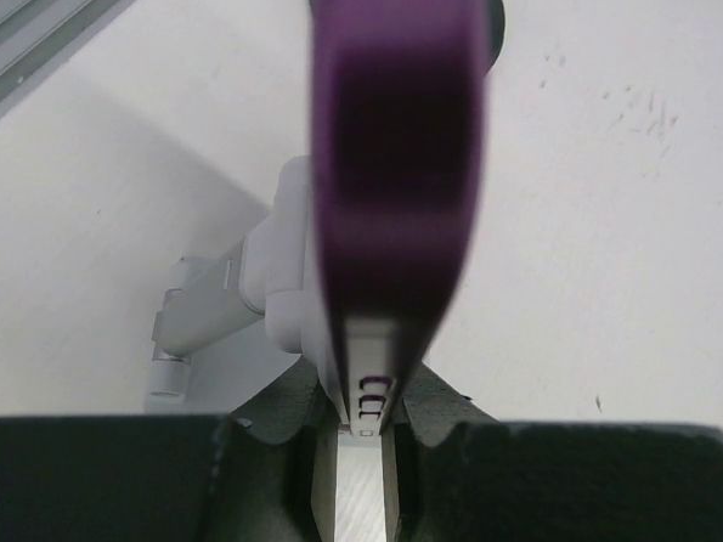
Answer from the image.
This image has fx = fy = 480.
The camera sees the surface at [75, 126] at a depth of 19.2 cm.
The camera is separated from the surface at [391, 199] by 4.5 cm.
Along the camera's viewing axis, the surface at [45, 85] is 19.4 cm out.
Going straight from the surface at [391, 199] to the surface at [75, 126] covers 19.6 cm.
